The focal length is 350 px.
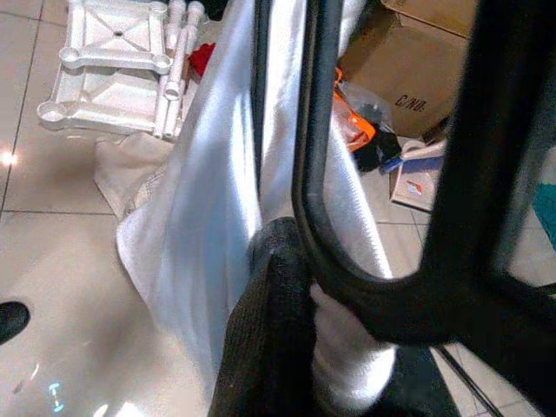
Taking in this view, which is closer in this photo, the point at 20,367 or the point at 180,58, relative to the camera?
the point at 20,367

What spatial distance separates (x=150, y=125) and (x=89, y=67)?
23.9cm

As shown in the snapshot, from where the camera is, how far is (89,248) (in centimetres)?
74.0

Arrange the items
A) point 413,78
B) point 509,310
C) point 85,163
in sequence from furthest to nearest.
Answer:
point 413,78 → point 85,163 → point 509,310

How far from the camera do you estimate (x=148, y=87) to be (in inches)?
36.98

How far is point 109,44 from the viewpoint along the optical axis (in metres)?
0.93

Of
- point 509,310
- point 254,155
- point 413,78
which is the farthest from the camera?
point 413,78

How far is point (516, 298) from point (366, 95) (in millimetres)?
1082

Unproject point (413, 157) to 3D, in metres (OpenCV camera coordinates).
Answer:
(0.454, -0.157, 1.150)

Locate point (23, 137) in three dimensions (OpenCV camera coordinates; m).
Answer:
(-0.578, -0.154, 0.797)

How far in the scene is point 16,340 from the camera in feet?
2.06

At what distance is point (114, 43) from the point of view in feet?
3.08

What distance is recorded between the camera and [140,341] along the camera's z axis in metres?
0.70

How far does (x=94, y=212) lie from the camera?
77.9 cm

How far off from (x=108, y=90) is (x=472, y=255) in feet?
3.35

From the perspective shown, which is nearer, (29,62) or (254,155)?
(254,155)

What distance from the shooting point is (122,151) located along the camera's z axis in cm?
82.6

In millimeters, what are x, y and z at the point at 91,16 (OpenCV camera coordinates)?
(-503, -513, 949)

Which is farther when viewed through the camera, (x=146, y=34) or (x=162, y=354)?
(x=146, y=34)

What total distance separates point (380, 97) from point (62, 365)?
1.05 meters

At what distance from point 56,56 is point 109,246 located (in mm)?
558

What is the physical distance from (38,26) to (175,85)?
42.0 centimetres

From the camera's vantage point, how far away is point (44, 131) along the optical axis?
0.82 metres
